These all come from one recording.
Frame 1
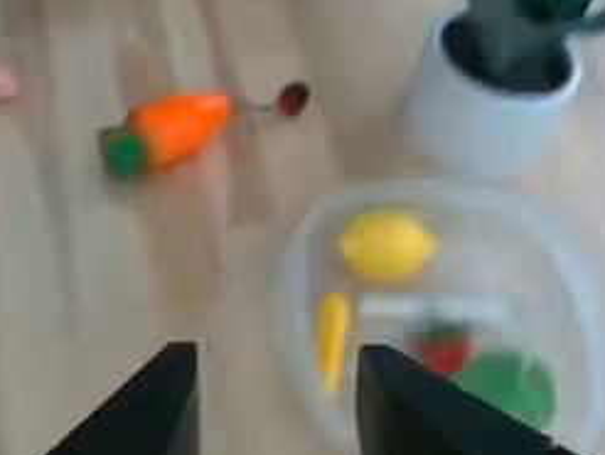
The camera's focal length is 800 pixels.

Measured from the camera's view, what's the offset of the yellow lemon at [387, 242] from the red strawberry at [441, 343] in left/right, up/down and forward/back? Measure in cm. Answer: left by 3.3, up by 5.7, back by 1.0
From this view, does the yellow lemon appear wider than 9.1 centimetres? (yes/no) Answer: No.
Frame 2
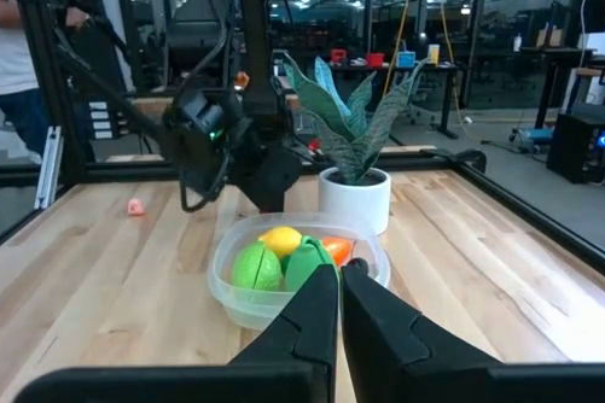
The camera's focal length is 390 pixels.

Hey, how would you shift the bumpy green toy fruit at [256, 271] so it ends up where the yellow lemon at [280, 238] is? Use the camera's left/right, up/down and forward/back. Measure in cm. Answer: right by 1.7, up by 2.5, forward by 7.5
